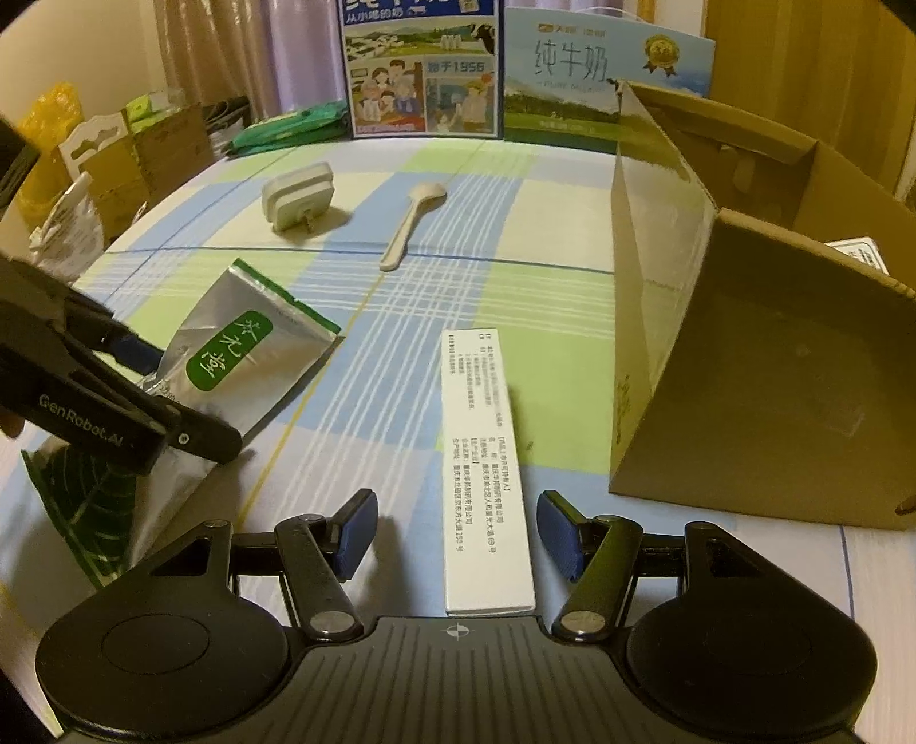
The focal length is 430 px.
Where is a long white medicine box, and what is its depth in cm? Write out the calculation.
Pixel: (486, 475)
Edges: (442, 473), (519, 471)
Size in the image = √((519 − 442)² + (473 − 471)²) = 77 px
Actual size ≈ 2.3 cm
Depth = focal length × actual size ÷ size in the image = 430 × 2.3 ÷ 77 = 12.8 cm
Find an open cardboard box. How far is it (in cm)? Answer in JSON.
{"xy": [744, 343], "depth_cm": 10.2}
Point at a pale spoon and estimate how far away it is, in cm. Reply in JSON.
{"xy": [427, 194], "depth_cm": 36.3}
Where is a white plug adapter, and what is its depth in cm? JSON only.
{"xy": [297, 194], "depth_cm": 31.3}
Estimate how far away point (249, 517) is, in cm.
17.2
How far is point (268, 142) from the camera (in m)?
0.54
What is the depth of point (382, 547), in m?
0.17
